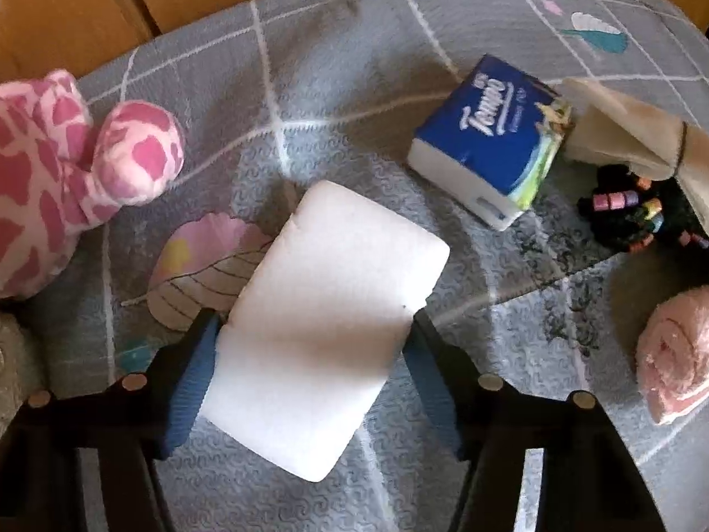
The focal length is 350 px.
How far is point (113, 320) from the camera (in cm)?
13.7
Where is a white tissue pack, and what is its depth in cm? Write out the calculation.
Position in the image: (329, 323)
Endpoints: (244, 286), (390, 370)
Size in the image = sqrt((390 - 244)**2 + (370 - 286)**2) = 168 px
True size ~ 5.5 cm
Distance = focal length * true size / size in the image = 350 * 5.5 / 168 = 11.5 cm
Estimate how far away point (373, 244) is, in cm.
11.3
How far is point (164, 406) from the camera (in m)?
0.066
